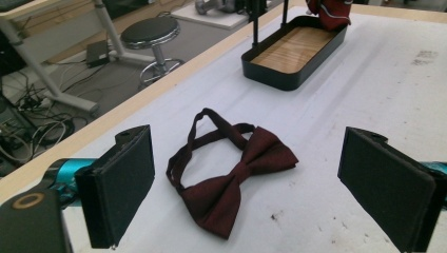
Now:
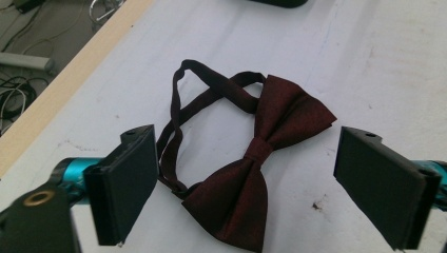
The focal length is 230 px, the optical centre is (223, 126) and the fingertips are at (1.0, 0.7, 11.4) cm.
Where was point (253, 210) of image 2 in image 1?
[228, 208]
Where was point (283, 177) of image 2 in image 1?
[254, 194]
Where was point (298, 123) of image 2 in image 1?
[271, 158]
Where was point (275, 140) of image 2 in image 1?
[253, 166]
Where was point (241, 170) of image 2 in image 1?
[225, 180]
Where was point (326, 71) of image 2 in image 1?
[300, 132]
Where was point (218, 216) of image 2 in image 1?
[202, 209]
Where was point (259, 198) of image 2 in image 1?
[234, 201]
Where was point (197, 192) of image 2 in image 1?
[192, 189]
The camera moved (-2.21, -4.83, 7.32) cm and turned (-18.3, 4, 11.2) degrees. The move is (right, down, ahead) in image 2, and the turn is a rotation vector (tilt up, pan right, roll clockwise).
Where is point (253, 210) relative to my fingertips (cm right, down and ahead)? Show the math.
Same point in image 1: (228, 208)
Lens distortion: small
With the camera's turn undone = (228, 208) rotated by (18.3, -4, -11.2) degrees = (220, 131)
Shift in y = 131 - 210 = -79 px
Pixels from centre = 131 - 126 = 5 px
Depth = (focal length · move down - pixels from centre · move ahead) / shift = (230 · (-4.83) - 5 · 7.32) / (-79) = (-1110.9 - 36.6) / (-79) = -1147.5 / (-79) = 14.5 cm
Right of the camera = (x - centre x) · depth / focal length = (253 - 223) · 14.5 / 230 = 1.9 cm
Down from the camera = (y - centre y) · depth / focal length = (210 - 126) · 14.5 / 230 = 5.3 cm
Offset = (right, down, depth) - fingertips = (1.9, 5.3, 14.5) - (1.0, 0.7, 11.4) = (0.9, 4.6, 3.1) cm
Between the fingers? no
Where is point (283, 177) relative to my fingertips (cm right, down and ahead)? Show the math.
Same point in image 1: (254, 194)
Lens distortion: small
With the camera's turn undone = (254, 194) rotated by (18.3, -4, -11.2) degrees = (242, 113)
Shift in y = 113 - 177 = -64 px
Pixels from centre = 113 - 126 = -13 px
Depth = (focal length · move down - pixels from centre · move ahead) / shift = (230 · (-4.83) - (-13) · 7.32) / (-64) = (-1110.9 - (-95.16)) / (-64) = -1015.74 / (-64) = 15.9 cm
Right of the camera = (x - centre x) · depth / focal length = (283 - 223) · 15.9 / 230 = 4.1 cm
Down from the camera = (y - centre y) · depth / focal length = (177 - 126) · 15.9 / 230 = 3.5 cm
Offset = (right, down, depth) - fingertips = (4.1, 3.5, 15.9) - (1.0, 0.7, 11.4) = (3.1, 2.8, 4.5) cm
Between the fingers? no
